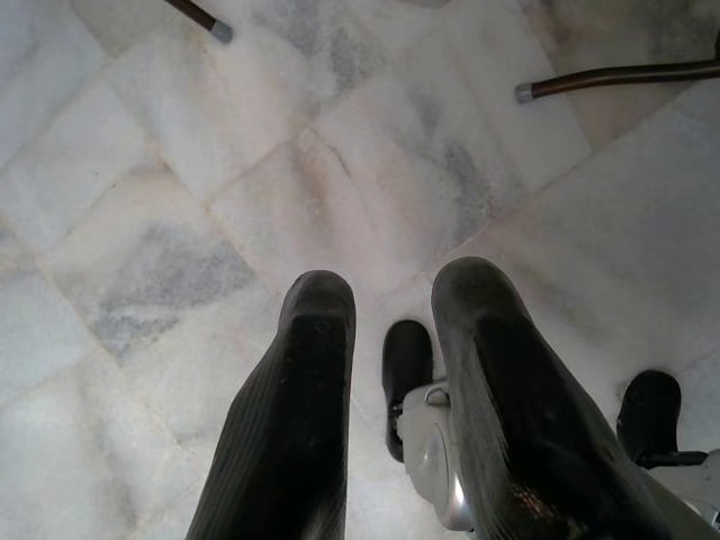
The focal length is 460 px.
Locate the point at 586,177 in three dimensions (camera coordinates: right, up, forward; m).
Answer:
(0.326, 0.135, 0.659)

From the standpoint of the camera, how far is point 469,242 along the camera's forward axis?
0.663 metres

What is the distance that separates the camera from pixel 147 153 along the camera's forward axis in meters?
0.695

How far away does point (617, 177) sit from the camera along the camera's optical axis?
0.657 meters

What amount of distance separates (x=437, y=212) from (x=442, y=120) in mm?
136

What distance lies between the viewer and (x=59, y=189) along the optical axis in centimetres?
70.2

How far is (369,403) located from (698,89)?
661mm

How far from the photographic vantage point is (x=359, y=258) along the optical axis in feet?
2.199

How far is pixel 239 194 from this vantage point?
68.4 centimetres

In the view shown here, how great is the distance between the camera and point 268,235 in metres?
0.679

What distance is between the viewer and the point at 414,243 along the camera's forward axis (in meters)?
0.667

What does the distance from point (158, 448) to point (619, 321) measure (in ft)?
2.276

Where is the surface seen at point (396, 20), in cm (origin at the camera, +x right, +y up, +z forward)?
(5.3, 37.6, 68.6)

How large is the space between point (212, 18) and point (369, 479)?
0.704m

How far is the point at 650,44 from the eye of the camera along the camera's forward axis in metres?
0.670

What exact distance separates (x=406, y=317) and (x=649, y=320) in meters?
0.343

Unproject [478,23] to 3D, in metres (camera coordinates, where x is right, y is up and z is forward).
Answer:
(0.176, 0.370, 0.680)

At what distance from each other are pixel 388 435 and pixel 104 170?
0.581 m
